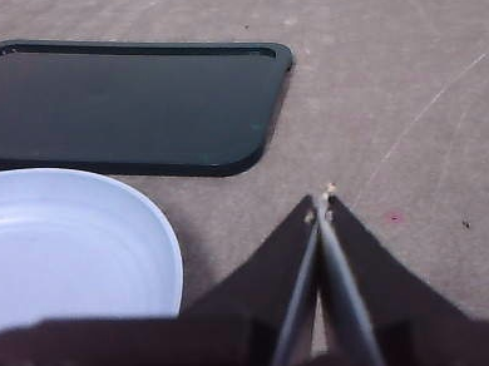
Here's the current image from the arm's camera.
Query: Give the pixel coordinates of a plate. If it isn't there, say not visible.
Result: [23, 267]
